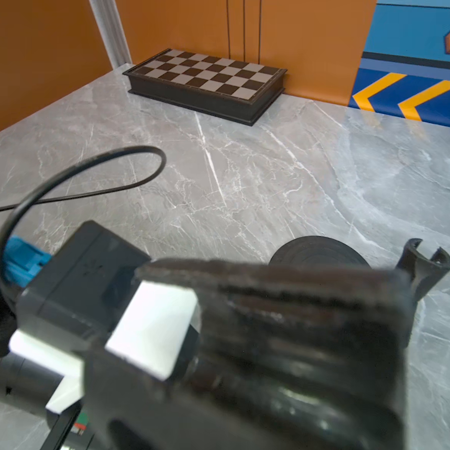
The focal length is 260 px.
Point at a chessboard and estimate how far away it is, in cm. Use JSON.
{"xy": [221, 87], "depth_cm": 48.7}
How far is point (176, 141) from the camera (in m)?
0.449
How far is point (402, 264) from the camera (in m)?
0.242
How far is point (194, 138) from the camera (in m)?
0.451
